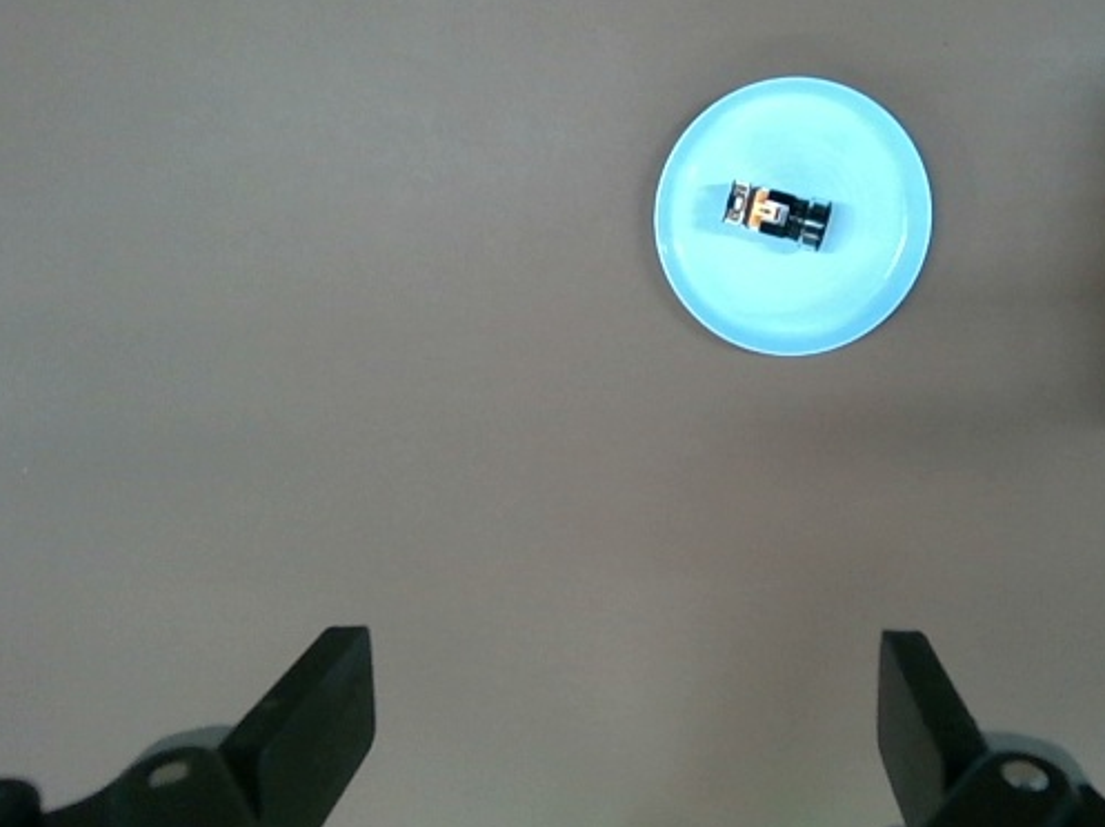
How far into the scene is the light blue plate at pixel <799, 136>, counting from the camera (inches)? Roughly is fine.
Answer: 23 inches.
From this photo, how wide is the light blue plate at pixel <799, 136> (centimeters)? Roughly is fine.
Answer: 19 centimeters.
